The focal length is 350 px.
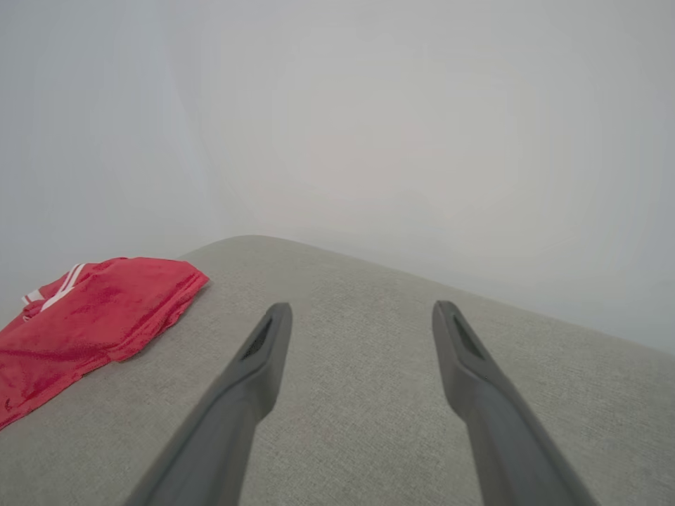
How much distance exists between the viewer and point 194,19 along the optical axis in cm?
70.0

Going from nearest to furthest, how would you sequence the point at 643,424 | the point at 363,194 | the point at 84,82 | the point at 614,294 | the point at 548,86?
the point at 643,424, the point at 548,86, the point at 614,294, the point at 363,194, the point at 84,82

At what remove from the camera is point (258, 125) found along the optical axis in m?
0.712

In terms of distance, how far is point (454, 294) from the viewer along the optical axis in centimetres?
42.2

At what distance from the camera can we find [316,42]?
1.806ft

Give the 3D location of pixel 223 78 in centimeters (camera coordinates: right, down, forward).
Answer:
(-23.2, -35.7, 71.9)

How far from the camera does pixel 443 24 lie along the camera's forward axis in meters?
0.431

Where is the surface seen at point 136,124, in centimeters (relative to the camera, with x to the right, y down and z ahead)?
(-47.9, -30.8, 85.0)

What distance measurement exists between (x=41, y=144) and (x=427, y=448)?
913 millimetres

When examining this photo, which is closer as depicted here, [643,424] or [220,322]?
[643,424]

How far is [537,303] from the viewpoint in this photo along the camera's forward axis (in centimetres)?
50.2

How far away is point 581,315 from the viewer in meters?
0.470

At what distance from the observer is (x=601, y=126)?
376mm

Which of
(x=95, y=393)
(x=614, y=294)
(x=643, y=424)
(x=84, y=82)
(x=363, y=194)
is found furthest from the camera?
(x=84, y=82)

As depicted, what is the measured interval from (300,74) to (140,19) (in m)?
0.480

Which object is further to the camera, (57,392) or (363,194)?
(363,194)

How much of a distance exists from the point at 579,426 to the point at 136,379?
38.1cm

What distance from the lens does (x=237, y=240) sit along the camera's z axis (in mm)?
612

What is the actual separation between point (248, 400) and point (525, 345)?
0.327m

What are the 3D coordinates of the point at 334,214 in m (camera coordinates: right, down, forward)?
(-0.005, -0.074, 0.679)

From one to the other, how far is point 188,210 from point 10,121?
1.356 feet

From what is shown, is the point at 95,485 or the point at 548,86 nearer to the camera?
the point at 95,485

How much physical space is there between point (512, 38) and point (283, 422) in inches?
18.61
